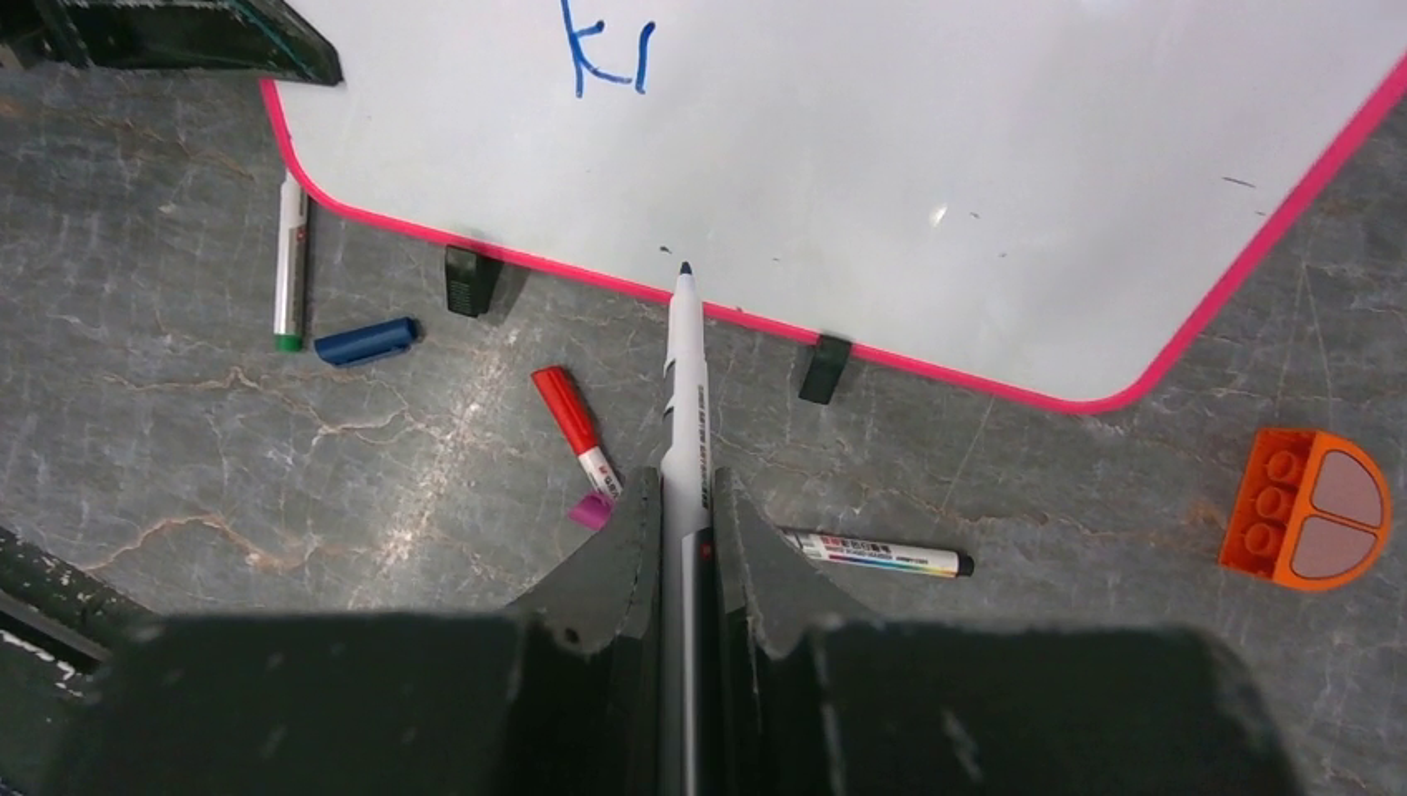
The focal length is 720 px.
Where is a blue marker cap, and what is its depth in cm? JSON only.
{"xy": [379, 340], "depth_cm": 30.8}
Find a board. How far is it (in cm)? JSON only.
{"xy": [984, 186], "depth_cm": 22.9}
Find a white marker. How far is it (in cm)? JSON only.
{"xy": [291, 194], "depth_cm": 30.9}
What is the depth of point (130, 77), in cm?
31.9
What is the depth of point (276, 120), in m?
0.28
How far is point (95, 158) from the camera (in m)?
0.32
